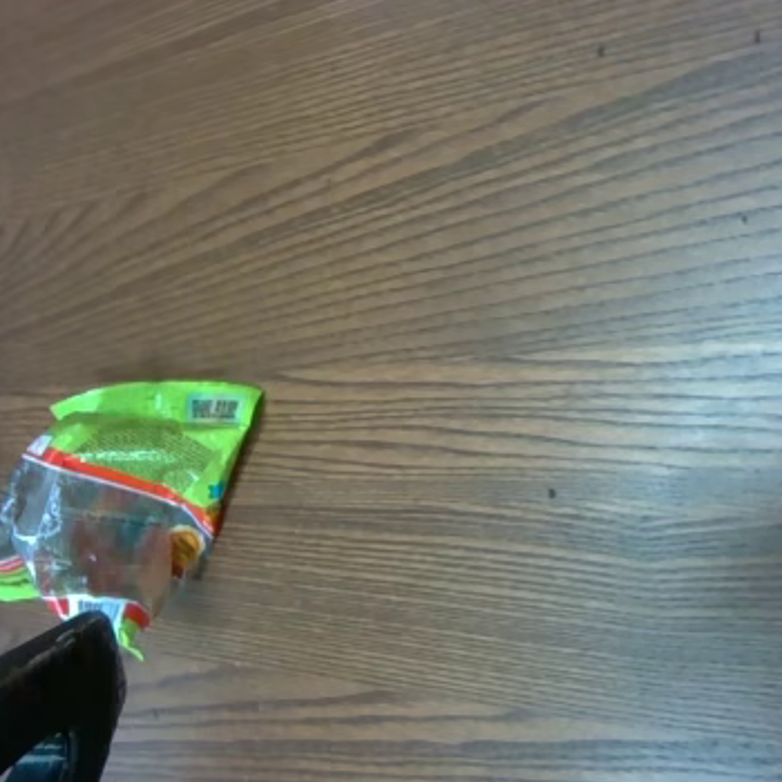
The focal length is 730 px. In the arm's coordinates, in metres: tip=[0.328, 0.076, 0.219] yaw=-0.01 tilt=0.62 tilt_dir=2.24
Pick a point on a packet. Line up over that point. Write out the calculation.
Packet: at (103, 532)
Spot straight below the gripper: (691, 493)
Gap right in the picture ≈ -0.284 m
Gap up in the picture ≈ -0.030 m
Picture right, in the arm's axes = (cos(yaw), sin(yaw)) = (cos(-0.01), sin(-0.01)) = (1.000, -0.010)
Picture up, in the arm's axes = (-sin(yaw), cos(yaw)) = (0.010, 1.000)
Move = gap right × picture right + gap up × picture up = -0.284 × (1.000, -0.010) + (-0.030) × (0.010, 1.000) = (-0.284, -0.027) m
Goal = tip + move = (0.328, 0.076) + (-0.284, -0.027) = (0.044, 0.049) m
Length of the move = √((-0.284)² + (-0.027)²) = 0.285 m
Lined up before moving (within 0.02 m)? 0.285 ≥ 0.02, so no
